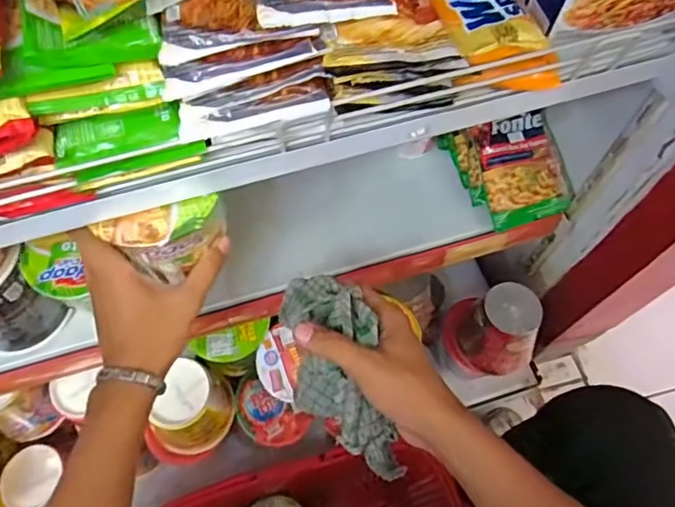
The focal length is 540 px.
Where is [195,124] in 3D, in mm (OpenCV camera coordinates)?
(-92, -85, 337)

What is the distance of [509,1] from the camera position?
402 millimetres

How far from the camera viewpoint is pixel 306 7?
0.322 meters

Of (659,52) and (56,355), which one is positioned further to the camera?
(56,355)

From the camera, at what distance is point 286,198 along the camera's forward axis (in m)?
0.677

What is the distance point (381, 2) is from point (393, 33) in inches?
0.89

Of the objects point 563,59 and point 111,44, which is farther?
point 563,59

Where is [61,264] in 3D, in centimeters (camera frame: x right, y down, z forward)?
(-25.8, 0.7, 49.6)

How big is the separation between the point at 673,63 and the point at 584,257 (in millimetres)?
291

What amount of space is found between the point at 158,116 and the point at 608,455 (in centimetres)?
52.2

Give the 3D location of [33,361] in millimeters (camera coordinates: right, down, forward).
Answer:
(-319, 109, 567)

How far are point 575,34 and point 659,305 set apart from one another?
94.5 centimetres

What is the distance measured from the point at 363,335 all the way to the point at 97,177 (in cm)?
23.4

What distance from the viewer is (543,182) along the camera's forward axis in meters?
0.648

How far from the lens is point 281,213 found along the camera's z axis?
0.670 metres

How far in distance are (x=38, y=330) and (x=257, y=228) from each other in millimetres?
260

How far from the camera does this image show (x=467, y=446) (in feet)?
1.346

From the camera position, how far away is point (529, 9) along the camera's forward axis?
42.5 cm

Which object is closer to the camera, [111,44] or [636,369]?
[111,44]

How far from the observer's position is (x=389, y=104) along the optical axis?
38.7 centimetres

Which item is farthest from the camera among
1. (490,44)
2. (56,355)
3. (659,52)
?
(56,355)

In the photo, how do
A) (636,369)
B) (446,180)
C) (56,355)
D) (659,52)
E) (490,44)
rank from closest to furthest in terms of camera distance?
(490,44)
(659,52)
(56,355)
(446,180)
(636,369)

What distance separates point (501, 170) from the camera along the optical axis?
63.5cm
